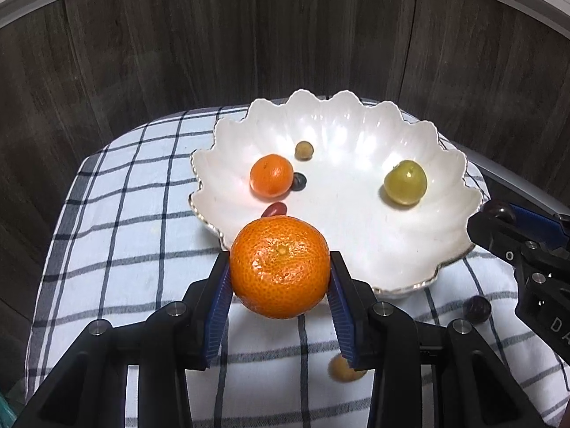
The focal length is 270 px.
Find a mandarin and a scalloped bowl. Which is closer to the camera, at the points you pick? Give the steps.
Mandarin: at (281, 267), depth ≈ 9.5 cm
Scalloped bowl: at (437, 242), depth ≈ 21.8 cm
Compare the depths: 9.5 < 21.8
Closer to the camera: mandarin
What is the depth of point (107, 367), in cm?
5.1
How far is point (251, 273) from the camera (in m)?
0.095
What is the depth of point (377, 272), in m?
0.222
